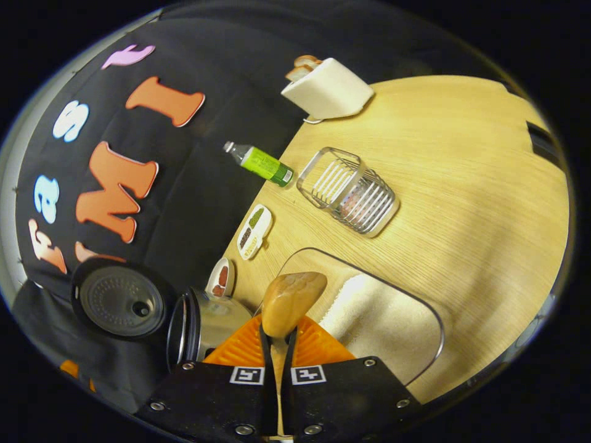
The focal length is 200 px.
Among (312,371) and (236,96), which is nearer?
(312,371)

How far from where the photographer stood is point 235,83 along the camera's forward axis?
0.520m

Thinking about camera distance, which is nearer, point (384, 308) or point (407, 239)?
point (384, 308)

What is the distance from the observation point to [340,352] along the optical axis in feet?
0.273

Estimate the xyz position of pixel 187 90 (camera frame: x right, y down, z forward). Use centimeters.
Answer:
(-35.8, -52.9, 46.5)

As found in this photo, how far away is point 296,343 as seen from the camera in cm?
9.4

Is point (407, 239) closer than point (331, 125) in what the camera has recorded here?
Yes

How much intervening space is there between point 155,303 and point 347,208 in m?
0.442

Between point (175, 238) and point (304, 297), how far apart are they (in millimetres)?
741

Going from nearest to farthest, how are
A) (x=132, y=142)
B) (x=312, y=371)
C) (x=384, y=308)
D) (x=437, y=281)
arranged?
(x=312, y=371) < (x=437, y=281) < (x=384, y=308) < (x=132, y=142)

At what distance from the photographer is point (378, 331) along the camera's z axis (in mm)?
179

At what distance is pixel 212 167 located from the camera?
635mm

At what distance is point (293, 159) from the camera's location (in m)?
0.589

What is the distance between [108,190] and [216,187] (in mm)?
440

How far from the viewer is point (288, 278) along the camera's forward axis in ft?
0.361

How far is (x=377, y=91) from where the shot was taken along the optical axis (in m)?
0.368

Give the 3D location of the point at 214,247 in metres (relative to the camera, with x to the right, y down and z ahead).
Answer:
(-0.333, 0.125, 0.763)

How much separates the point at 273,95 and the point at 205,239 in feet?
2.295

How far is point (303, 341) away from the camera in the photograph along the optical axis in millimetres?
98

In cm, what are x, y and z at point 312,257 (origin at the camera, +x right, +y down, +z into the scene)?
(3.0, 7.2, 33.9)

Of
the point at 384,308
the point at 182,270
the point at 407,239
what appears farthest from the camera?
the point at 182,270

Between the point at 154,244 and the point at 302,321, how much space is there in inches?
30.23

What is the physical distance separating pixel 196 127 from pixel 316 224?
1.837 feet
